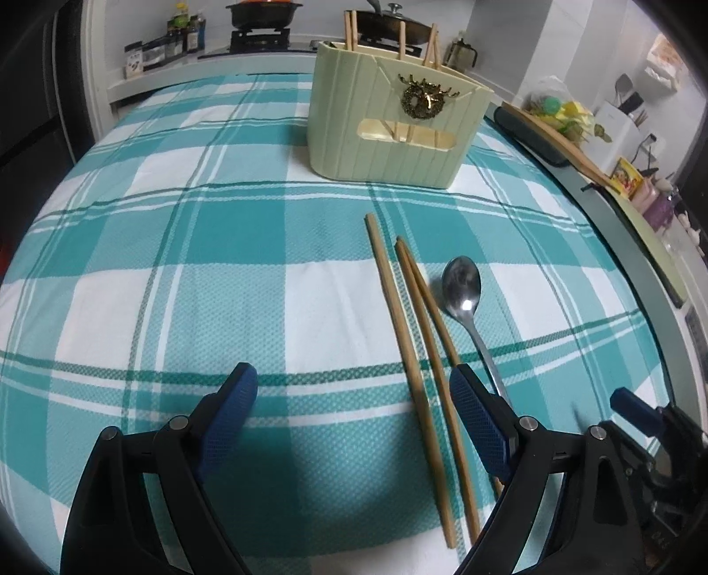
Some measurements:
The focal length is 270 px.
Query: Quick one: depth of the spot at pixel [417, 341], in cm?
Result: Around 16.0 cm
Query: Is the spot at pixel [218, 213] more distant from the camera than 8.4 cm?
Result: Yes
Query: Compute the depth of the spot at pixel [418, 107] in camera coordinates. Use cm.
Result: Around 18.3 cm
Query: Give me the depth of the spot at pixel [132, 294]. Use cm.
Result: Around 14.0 cm
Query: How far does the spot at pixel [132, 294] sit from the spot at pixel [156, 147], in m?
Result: Around 0.234 m
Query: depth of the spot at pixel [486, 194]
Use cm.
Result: Around 28.9 cm
